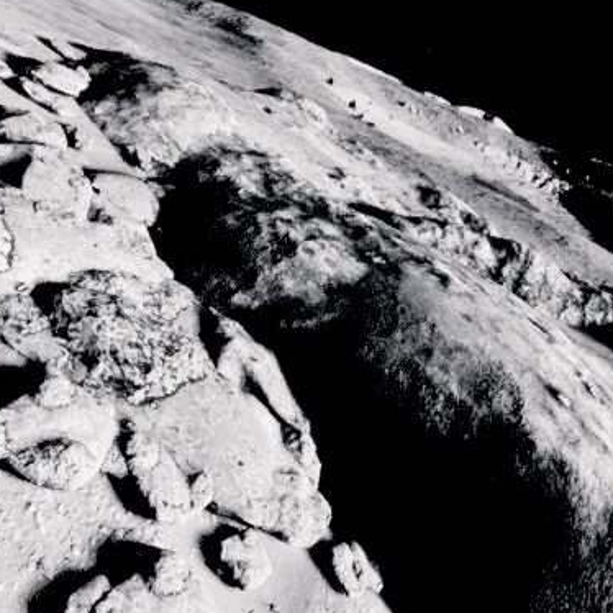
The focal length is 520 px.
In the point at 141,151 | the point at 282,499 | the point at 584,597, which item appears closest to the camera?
the point at 282,499

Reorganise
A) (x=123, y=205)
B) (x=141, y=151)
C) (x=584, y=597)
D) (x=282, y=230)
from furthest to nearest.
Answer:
1. (x=141, y=151)
2. (x=282, y=230)
3. (x=123, y=205)
4. (x=584, y=597)

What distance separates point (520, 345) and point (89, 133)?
7.72m

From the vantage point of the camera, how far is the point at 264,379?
6.25m

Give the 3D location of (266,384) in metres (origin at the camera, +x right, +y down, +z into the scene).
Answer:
(-0.47, 0.91, 6.22)

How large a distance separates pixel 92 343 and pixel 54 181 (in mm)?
2365

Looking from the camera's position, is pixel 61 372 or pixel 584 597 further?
pixel 584 597

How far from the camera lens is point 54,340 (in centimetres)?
489

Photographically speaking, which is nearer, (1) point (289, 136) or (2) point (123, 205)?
(2) point (123, 205)

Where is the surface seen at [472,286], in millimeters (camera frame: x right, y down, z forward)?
(3227, -414, 10052)

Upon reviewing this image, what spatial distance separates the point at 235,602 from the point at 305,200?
7.39 metres

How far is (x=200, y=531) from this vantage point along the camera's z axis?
4.71m

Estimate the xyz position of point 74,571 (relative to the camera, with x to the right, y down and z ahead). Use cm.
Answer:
(-161, 184, 375)

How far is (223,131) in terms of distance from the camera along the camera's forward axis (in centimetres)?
1106

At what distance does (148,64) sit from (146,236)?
21.7 ft

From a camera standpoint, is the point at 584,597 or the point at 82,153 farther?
the point at 82,153

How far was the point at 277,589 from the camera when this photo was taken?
485 cm

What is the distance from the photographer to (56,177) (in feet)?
20.5

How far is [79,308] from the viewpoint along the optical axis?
5.12 metres

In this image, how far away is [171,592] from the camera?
387 centimetres

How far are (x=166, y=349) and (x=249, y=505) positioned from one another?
176 cm

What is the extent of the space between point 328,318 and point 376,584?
3194 mm

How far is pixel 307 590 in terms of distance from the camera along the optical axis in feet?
16.7
